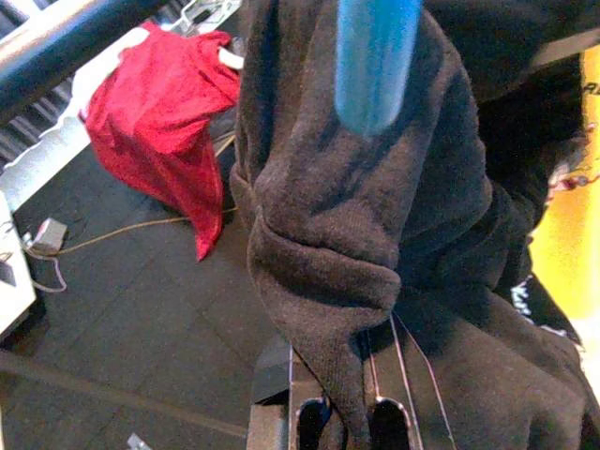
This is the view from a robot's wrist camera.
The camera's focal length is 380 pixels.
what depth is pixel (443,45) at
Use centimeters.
It's roughly 6.6 centimeters from the lens.
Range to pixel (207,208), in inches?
44.4 inches from the camera.
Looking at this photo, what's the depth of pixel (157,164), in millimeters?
It's 1064 millimeters away.
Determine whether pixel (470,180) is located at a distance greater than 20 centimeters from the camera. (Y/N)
N
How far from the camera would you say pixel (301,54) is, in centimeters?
It's roughly 7.3 centimeters from the lens.
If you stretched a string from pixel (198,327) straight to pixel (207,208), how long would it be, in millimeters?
Just about 350 millimeters.
